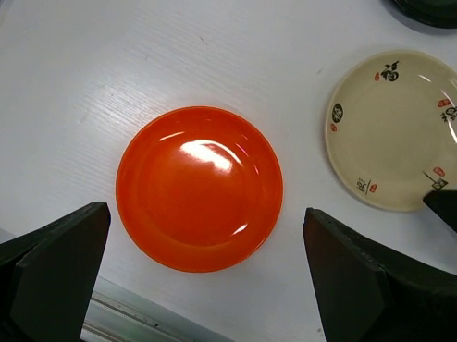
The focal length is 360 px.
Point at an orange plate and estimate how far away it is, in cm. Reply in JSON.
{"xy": [199, 188], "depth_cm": 33.9}
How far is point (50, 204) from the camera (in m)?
0.34
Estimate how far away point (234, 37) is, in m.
0.34
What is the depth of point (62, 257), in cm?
10.8
